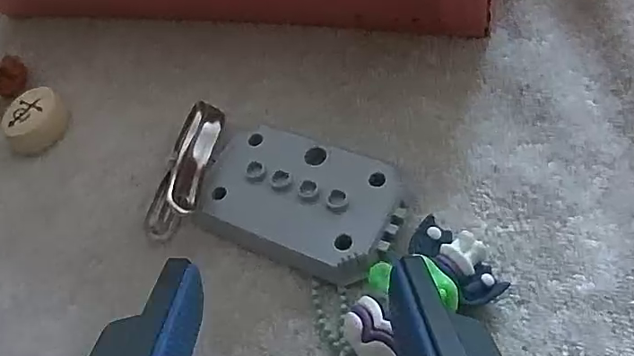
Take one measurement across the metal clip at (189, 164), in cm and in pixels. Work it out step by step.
Physical size: about 5.0 cm
Edge pixels: (158, 240), (214, 105)
Size in pixels = sqrt((214 - 158)^2 + (240 - 105)^2) = 146 px
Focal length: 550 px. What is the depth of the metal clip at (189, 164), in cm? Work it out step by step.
Depth = focal length * physical size / size in pixels = 550 * 5.0 / 146 = 18.8 cm
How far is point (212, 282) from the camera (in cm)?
16.7
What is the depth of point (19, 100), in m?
0.225
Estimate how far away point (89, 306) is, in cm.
16.9
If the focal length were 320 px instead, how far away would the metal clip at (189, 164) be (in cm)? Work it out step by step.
Depth = focal length * physical size / size in pixels = 320 * 5.0 / 146 = 11.0 cm
